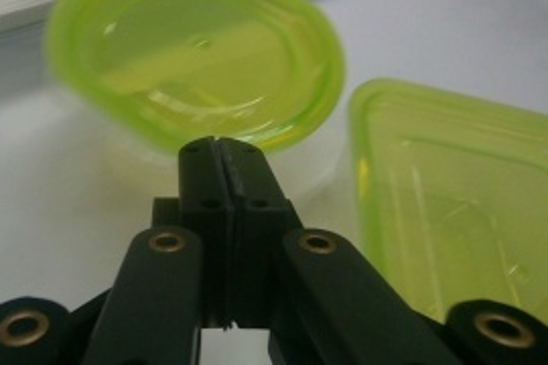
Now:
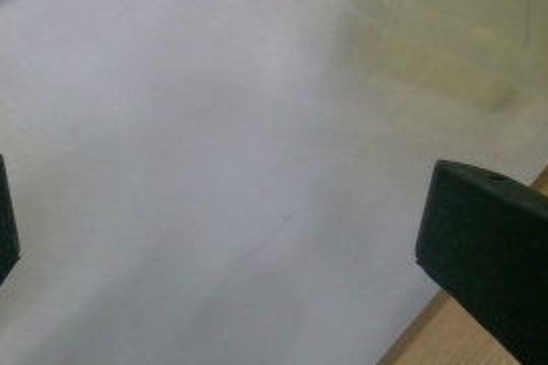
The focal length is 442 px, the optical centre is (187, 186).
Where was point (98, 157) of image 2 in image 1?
hidden
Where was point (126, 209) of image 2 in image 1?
hidden
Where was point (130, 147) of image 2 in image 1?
hidden
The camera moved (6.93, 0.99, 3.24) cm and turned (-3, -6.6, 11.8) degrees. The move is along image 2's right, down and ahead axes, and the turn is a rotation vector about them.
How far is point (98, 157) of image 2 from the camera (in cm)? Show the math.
In image 1: hidden, so can't triangulate
Depth by eye ≈ 15.6 cm
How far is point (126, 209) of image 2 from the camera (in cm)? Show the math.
In image 1: hidden, so can't triangulate
Depth by eye ≈ 14.5 cm
